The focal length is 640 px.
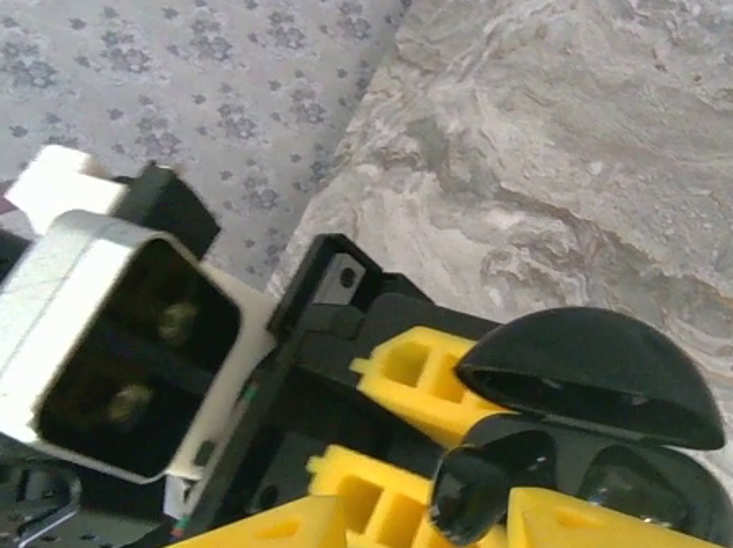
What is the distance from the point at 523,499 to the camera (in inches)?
3.32

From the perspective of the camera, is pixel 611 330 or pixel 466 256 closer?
pixel 611 330

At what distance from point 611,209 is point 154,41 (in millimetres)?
478

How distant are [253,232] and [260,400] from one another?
0.61 meters

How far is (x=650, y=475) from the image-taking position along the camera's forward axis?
4.27 inches

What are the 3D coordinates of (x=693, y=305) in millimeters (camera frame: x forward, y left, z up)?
(345, -184, -18)

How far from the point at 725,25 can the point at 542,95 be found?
0.466ft

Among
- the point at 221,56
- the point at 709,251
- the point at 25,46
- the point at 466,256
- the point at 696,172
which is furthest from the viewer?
the point at 221,56

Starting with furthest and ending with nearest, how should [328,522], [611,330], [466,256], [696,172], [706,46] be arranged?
1. [466,256]
2. [706,46]
3. [696,172]
4. [611,330]
5. [328,522]

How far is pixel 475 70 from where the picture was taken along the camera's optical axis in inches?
23.00

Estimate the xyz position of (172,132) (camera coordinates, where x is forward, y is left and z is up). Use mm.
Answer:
(682, 200, 147)

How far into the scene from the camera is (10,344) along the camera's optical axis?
0.12m

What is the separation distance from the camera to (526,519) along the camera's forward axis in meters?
0.08

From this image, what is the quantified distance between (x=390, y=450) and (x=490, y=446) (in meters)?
0.05

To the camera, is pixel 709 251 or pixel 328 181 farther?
pixel 328 181

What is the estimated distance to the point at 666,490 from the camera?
0.11 meters

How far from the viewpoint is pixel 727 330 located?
1.066ft

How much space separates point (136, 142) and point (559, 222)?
0.44 m

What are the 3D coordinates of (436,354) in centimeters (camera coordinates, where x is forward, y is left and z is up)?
(14.2, -1.6, -1.8)

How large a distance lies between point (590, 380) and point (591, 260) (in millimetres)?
319

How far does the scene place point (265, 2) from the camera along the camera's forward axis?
2.259 ft

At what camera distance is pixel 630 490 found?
0.354 ft

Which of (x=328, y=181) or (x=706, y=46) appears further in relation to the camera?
(x=328, y=181)
